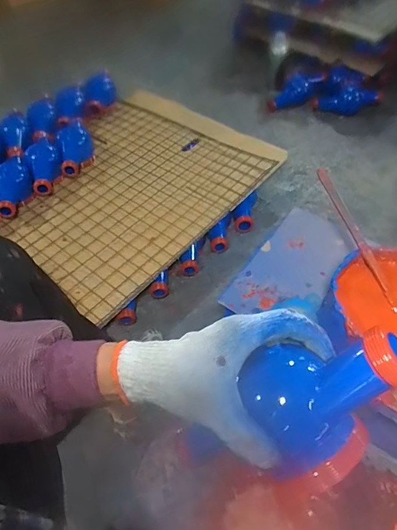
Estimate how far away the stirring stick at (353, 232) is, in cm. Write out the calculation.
Edge pixels: (319, 168), (396, 309)
Real size: about 22.9 cm
Size in the image = sqrt((396 - 319)^2 + (309 - 168)^2) = 161 px
Focal length: about 400 px
Distance = focal length * real size / size in the image = 400 * 22.9 / 161 = 56.9 cm
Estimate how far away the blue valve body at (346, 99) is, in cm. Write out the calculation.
Edge pixels: (320, 111), (376, 90)
Real size: about 20.0 cm
Size in the image = sqrt((376 - 320)^2 + (111 - 90)^2) = 60 px
Distance = focal length * real size / size in the image = 400 * 20.0 / 60 = 133.3 cm
